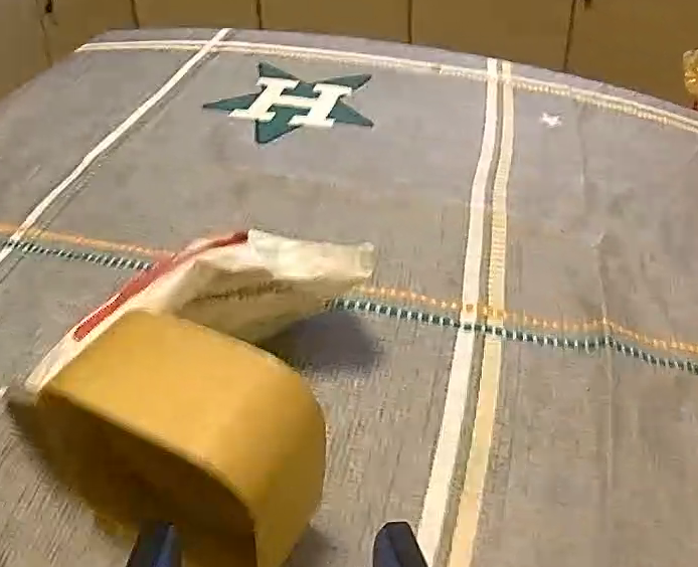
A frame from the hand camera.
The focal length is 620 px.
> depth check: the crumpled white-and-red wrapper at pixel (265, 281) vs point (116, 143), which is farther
Point (116, 143).
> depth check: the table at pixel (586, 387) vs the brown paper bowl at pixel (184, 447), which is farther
The table.
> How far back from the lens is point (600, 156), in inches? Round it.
~13 in.
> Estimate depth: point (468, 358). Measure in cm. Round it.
~22 cm.
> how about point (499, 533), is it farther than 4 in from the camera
Yes.
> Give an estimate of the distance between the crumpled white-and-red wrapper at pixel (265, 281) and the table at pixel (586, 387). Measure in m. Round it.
~0.12 m.
